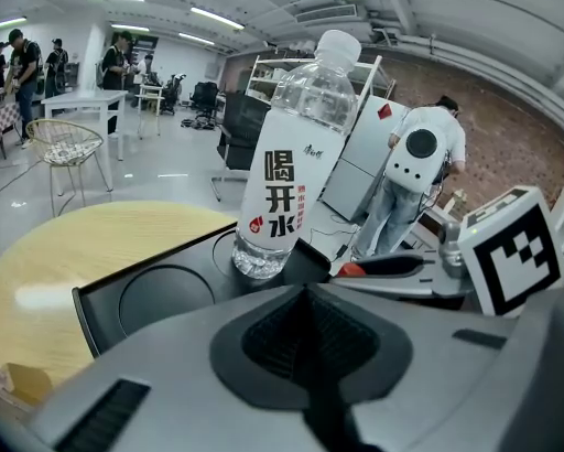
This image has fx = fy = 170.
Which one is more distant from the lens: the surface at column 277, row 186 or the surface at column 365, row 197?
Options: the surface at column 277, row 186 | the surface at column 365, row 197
the surface at column 365, row 197
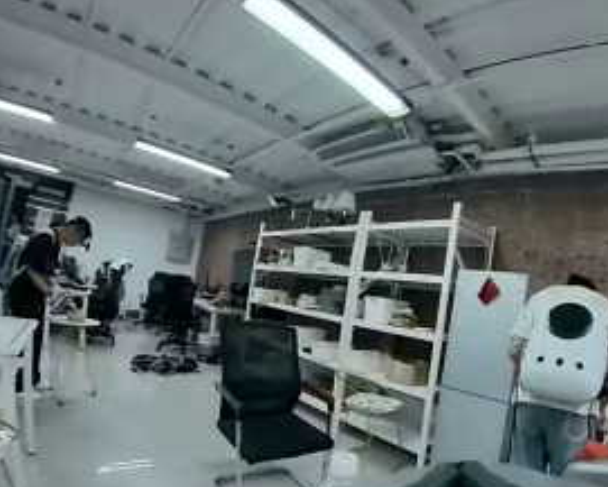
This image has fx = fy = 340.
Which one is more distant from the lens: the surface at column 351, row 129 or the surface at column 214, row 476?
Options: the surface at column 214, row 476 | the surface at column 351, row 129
the surface at column 351, row 129
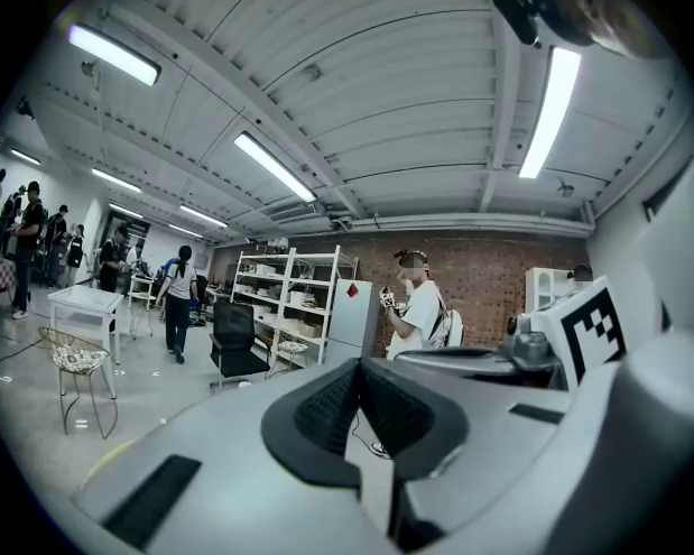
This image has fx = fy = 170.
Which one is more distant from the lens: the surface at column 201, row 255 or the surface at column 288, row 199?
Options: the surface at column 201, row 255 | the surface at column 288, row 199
the surface at column 201, row 255
